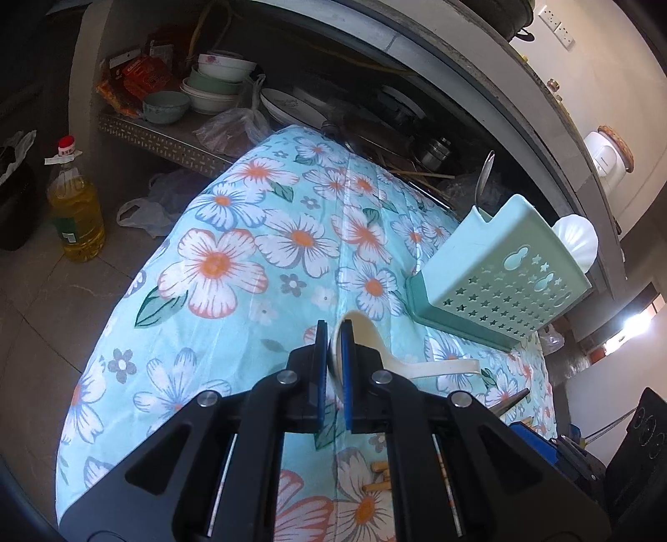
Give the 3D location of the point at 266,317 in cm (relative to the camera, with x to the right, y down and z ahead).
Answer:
(-3.9, 2.9, 13.9)

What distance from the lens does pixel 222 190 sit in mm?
194

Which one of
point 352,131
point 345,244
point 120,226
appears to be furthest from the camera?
point 120,226

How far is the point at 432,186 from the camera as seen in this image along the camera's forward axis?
20.26 inches

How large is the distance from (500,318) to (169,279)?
288mm

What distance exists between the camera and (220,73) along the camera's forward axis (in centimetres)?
41.2

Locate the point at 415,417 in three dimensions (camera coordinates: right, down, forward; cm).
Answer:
(2.2, 4.2, 5.9)

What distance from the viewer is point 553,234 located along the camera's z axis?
146mm

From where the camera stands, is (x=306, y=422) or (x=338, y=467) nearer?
(x=306, y=422)

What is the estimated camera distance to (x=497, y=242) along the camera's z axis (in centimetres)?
16.1

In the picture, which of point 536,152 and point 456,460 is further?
point 536,152

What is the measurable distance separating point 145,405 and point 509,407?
1.001 feet

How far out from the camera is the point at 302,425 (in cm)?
6.6

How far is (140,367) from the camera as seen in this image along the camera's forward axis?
0.294ft

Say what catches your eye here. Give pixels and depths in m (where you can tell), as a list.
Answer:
- holder [500, 275]: 0.183 m
- floral cloth [250, 259]: 0.158 m
- metal spoon [484, 175]
- cream plastic spoon [421, 369]: 0.146 m
- cooking oil bottle [75, 204]

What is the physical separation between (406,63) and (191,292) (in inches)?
14.10

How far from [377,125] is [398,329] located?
0.554m

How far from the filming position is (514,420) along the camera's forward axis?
0.188 metres
